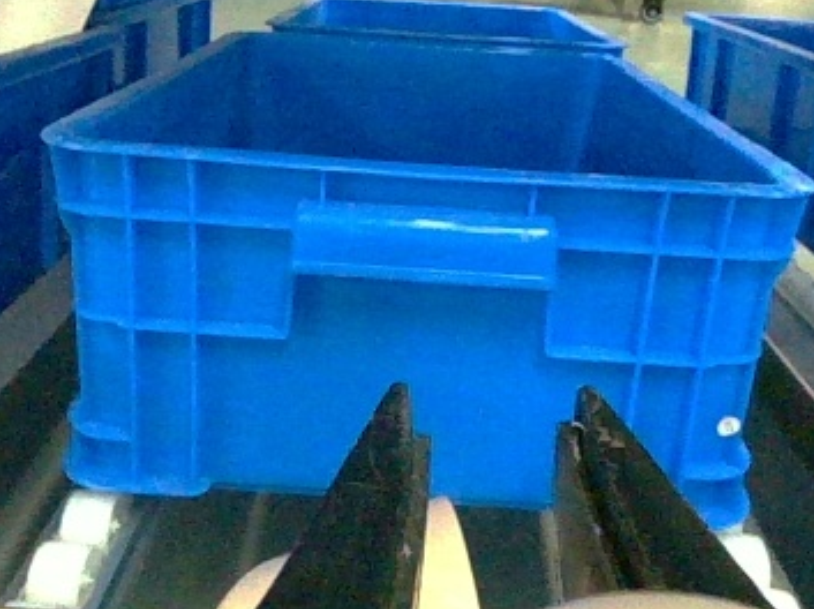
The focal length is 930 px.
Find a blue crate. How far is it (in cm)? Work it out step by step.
Location: (314, 220)
Edge pixels: (74, 253), (769, 296)
Apparent span = √((769 - 74)² + (296 - 253)²) = 696 px
Real span ≈ 28.7 cm
Distance from the camera = focal length × real span / apparent span = 930 × 28.7 / 696 = 38.3 cm
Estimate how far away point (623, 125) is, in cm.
68.3
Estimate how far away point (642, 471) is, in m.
0.081
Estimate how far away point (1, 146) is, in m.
0.532
